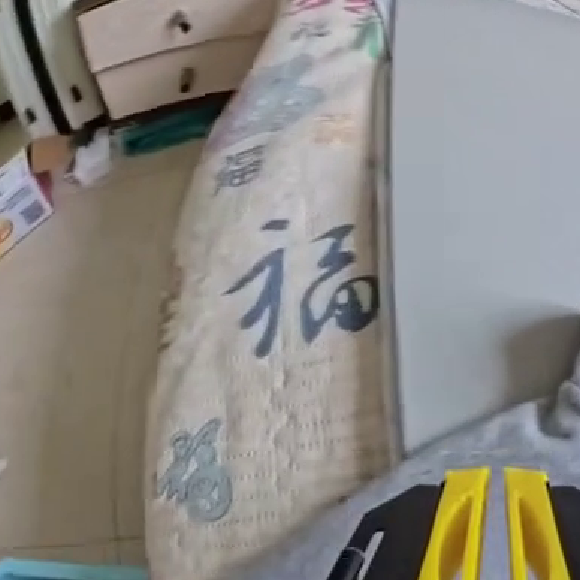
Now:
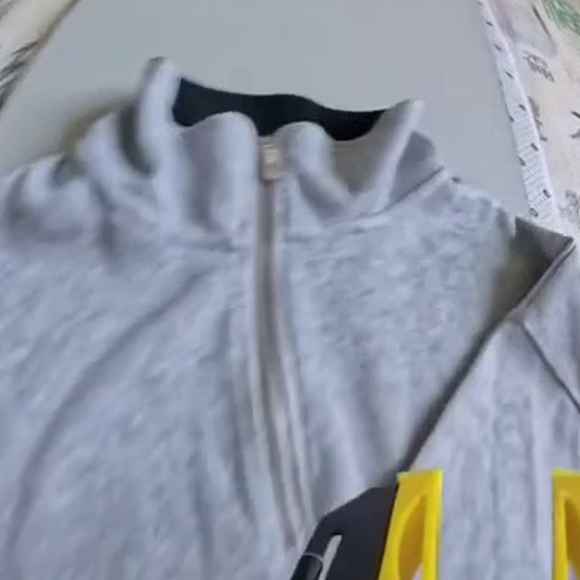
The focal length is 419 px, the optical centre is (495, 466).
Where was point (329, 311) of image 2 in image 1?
out of view
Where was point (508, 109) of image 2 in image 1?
out of view
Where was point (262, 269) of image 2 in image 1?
out of view
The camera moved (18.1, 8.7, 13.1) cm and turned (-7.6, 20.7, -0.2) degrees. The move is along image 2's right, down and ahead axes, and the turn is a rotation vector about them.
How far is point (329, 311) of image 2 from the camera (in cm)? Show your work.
Same point in image 1: out of view, so can't triangulate
Depth: about 22.1 cm
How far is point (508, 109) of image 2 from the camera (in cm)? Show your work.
Same point in image 1: out of view, so can't triangulate
Depth: about 34.7 cm
